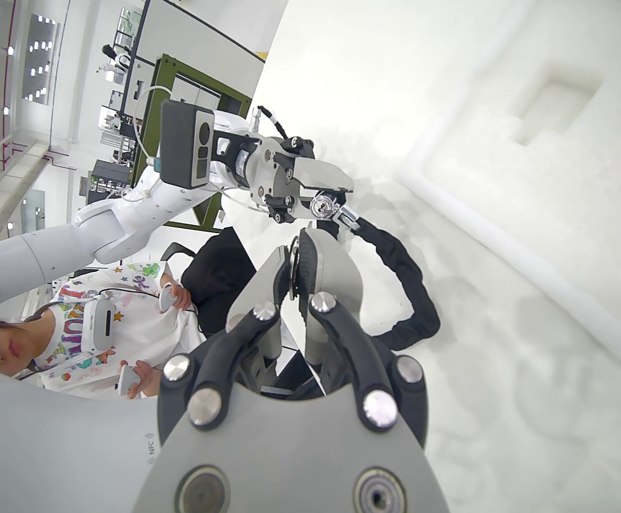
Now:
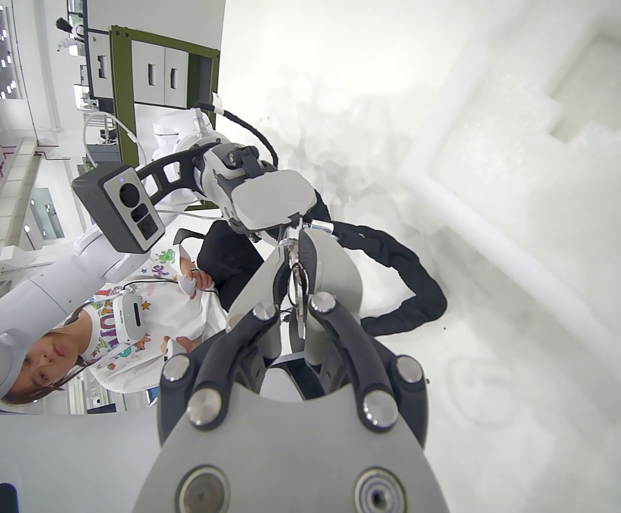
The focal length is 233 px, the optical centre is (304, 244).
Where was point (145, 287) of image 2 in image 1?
[122, 296]
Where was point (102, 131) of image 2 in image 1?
[115, 151]
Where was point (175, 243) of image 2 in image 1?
[163, 258]
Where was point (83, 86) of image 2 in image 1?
[109, 109]
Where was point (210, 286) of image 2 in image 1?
[189, 306]
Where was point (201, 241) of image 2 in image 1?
[190, 258]
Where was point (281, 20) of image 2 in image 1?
[312, 70]
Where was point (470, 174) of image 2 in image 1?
[457, 174]
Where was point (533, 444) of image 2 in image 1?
[523, 453]
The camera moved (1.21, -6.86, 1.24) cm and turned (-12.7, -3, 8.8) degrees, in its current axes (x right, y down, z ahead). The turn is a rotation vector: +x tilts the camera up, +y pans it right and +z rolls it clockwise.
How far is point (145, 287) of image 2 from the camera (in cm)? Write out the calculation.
Match in image 1: (122, 296)
Lens distortion: too large to triangulate
Depth ≈ 78.2 cm
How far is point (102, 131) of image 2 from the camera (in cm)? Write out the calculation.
Match in image 1: (115, 151)
Lens distortion: too large to triangulate
Depth ≈ 444.6 cm
